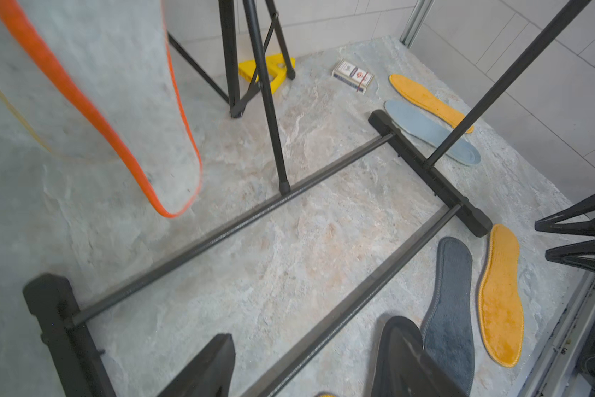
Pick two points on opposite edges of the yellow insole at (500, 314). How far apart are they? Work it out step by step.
Physical span ≈ 23.0 cm
Endpoints: (495, 225), (504, 365)
Span in the image = √((504 − 495)² + (365 − 225)²) = 140 px
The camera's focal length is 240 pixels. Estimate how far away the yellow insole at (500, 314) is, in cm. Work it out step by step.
Distance from the camera = focal length × physical span / span in the image = 240 × 23.0 / 140 = 39.4 cm
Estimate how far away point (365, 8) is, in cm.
61.6
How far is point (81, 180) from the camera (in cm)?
32.9
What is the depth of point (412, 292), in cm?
36.7
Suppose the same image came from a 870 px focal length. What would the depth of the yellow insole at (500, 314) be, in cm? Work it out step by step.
Distance from the camera = focal length × physical span / span in the image = 870 × 23.0 / 140 = 142.9 cm
